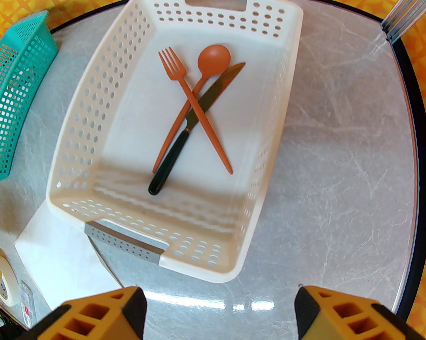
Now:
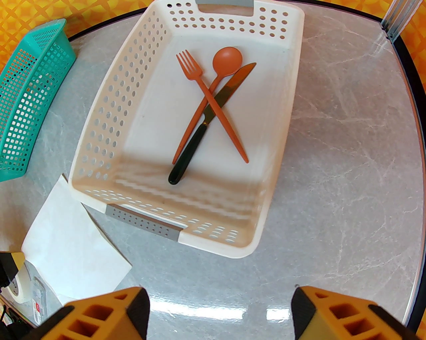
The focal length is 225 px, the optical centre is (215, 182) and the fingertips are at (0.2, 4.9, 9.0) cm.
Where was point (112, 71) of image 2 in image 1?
[88, 72]
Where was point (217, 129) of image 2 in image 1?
[200, 136]
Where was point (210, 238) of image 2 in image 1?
[192, 262]
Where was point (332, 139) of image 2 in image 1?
[323, 149]
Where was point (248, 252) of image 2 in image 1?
[231, 277]
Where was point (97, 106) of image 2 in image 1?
[72, 113]
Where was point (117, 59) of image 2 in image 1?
[94, 60]
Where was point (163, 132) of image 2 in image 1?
[143, 138]
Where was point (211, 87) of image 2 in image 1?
[195, 89]
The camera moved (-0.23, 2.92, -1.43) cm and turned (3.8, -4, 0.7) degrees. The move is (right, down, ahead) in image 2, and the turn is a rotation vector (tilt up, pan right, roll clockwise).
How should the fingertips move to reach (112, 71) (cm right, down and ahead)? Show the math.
In image 1: (88, 72)
Lens distortion: small
With the camera's turn undone = (88, 72) rotated by (-3.8, 4, -0.7) degrees = (110, 95)
Disparity in y = 95 − 71 = 24 px
Pixels from centre = 95 − 182 = -87 px
Depth = (focal length × move down − pixels from centre × move ahead) ÷ disparity = (225 × 2.92 − (-87) × (-1.43)) ÷ 24 = (657 − 124.41) ÷ 24 = 532.59 ÷ 24 = 22.2 cm
Right of the camera ≈ -12.5 cm
Down from the camera ≈ -13.5 cm
Offset = (right, down, depth) − fingertips = (-12.5, -13.5, 22.2) − (0.2, 4.9, 9.0) = (-12.7, -18.4, 13.2) cm
If I closed now, would that point be between the fingertips? no
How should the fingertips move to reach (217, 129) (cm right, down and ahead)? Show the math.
In image 1: (200, 136)
Lens distortion: small
With the camera's turn undone = (200, 136) rotated by (-3.8, 4, -0.7) degrees = (215, 152)
Disparity in y = 152 − 129 = 23 px
Pixels from centre = 152 − 182 = -30 px
Depth = (focal length × move down − pixels from centre × move ahead) ÷ disparity = (225 × 2.92 − (-30) × (-1.43)) ÷ 23 = (657 − 42.9) ÷ 23 = 614.1 ÷ 23 = 26.7 cm
Right of the camera = (x − centre x) × depth ÷ focal length = (217 − 215) × 26.7 ÷ 225 = 0.2 cm
Down from the camera = (y − centre y) × depth ÷ focal length = (129 − 182) × 26.7 ÷ 225 = -6.3 cm
Offset = (right, down, depth) − fingertips = (0.2, -6.3, 26.7) − (0.2, 4.9, 9.0) = (0.0, -11.2, 17.7) cm
If I closed now, would that point be between the fingertips? no
